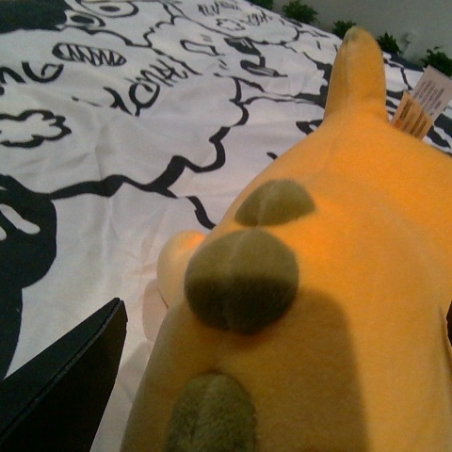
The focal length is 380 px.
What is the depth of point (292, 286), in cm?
7.2
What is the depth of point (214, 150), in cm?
35.3
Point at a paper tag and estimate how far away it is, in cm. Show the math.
Position in the image: (423, 99)
Edge pixels: (407, 91), (439, 115)
Apparent span = sqrt((439 - 407)^2 + (115 - 91)^2) = 40 px
True span: about 2.0 cm
Distance = focal length * true span / apparent span = 380 * 2.0 / 40 = 19.0 cm
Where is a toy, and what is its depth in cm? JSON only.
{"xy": [358, 244], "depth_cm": 8.8}
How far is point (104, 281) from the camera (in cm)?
20.2
